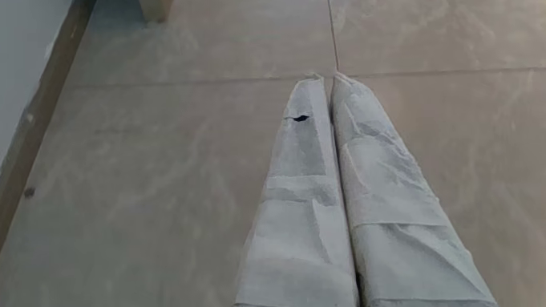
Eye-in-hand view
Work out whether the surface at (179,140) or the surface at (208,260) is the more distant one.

The surface at (179,140).

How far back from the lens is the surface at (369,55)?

1154 millimetres.

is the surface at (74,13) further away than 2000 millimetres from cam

No.

